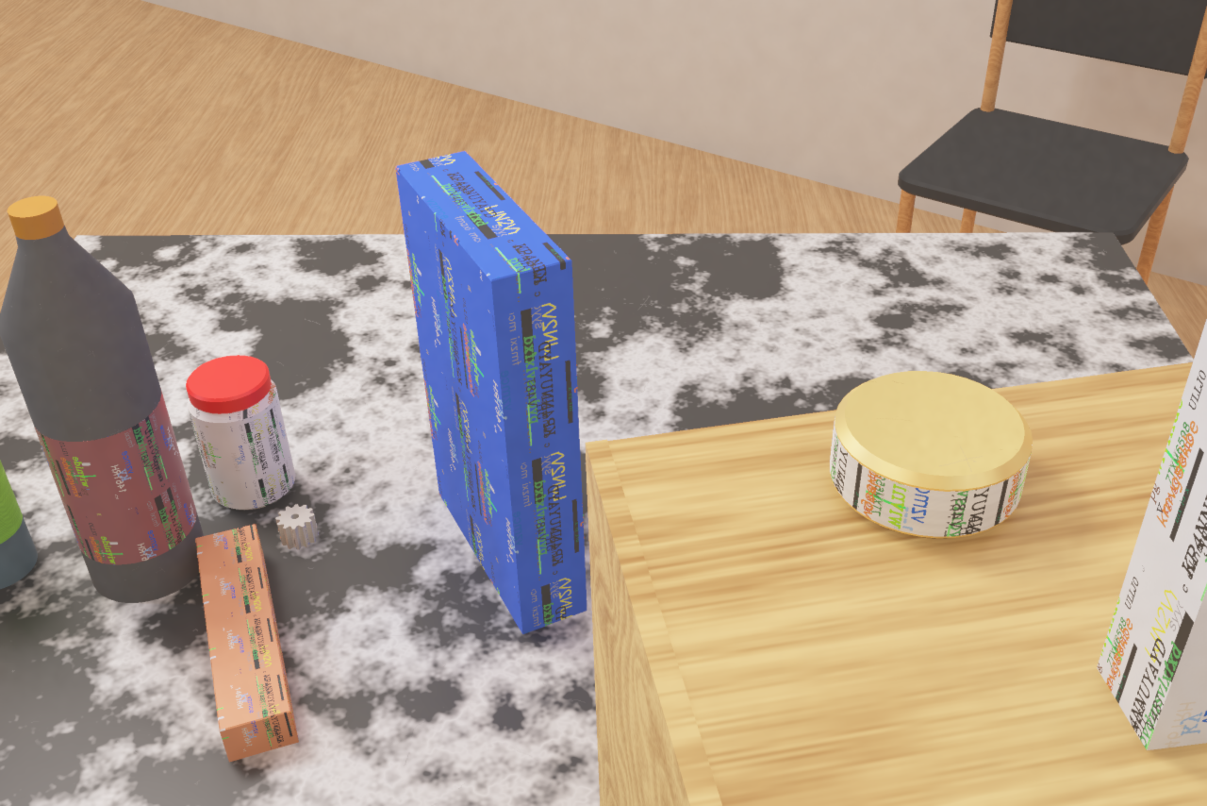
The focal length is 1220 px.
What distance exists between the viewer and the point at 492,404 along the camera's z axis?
786 mm

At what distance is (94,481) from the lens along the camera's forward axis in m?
0.85

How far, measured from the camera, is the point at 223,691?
0.81 metres

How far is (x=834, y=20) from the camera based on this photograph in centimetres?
305.6

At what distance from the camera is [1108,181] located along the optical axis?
225.8 centimetres

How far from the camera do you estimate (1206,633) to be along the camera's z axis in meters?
0.40

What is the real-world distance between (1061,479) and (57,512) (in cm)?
80.7

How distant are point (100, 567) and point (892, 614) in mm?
646

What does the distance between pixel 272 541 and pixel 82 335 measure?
0.25m

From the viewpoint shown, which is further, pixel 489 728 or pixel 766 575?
pixel 489 728

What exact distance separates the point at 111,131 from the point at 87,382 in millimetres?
3228

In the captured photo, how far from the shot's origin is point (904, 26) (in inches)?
116.31

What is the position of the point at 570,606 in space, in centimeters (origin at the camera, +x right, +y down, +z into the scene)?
(-2.5, 14.9, 89.5)

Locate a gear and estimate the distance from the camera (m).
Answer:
(297, 527), 0.959 m

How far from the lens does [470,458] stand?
884 mm

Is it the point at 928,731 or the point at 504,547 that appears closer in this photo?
the point at 928,731

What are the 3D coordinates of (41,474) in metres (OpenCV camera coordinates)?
(-0.486, 0.062, 1.054)

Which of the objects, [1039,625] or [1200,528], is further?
[1039,625]
